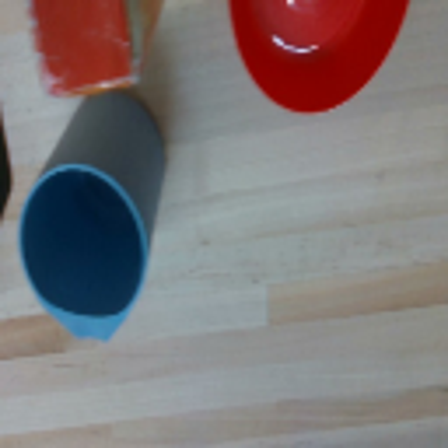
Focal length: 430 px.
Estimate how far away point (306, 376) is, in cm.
42.1
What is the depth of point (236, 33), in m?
0.28
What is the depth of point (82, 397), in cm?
42.7
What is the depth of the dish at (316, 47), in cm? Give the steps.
Physical size ≈ 9.3 cm
Edge pixels: (243, 56), (383, 56)
Size in pixels = 383 − 243 = 140 px
Distance from the camera = focal length × physical size / size in pixels = 430 × 9.3 / 140 = 28.6 cm
